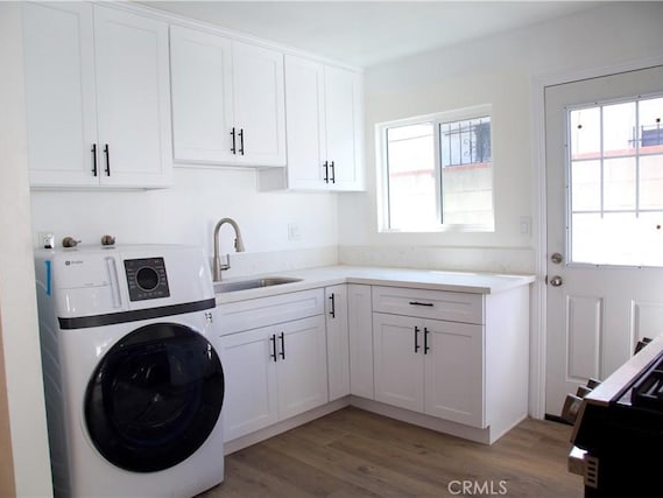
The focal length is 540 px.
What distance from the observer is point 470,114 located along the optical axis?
3.50 meters

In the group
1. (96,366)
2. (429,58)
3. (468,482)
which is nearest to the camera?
(96,366)

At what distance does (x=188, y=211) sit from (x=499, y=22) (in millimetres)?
2100

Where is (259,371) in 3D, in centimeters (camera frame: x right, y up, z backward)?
(-38, -65, -287)

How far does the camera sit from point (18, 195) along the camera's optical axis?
1.93 m

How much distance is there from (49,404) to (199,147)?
1467 mm

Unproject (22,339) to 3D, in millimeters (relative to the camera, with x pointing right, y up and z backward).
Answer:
(-1125, -331, -1954)

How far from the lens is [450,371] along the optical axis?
2929 mm

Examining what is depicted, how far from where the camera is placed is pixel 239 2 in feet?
8.87

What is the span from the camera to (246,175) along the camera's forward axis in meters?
3.51

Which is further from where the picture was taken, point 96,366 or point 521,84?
point 521,84

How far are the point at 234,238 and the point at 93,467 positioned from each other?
167cm

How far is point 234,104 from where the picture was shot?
3.09m

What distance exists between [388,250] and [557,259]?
46.1 inches

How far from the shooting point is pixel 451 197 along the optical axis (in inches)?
144

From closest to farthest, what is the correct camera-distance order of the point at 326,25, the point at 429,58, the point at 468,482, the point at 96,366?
1. the point at 96,366
2. the point at 468,482
3. the point at 326,25
4. the point at 429,58

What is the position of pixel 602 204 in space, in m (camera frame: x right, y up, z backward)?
(1.48, 0.24, -2.97)

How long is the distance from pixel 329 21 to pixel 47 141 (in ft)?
5.24

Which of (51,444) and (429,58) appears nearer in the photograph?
(51,444)

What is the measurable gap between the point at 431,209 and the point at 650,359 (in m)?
2.52

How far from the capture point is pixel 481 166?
3.50 meters

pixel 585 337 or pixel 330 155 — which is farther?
pixel 330 155

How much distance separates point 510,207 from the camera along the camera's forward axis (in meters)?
3.30
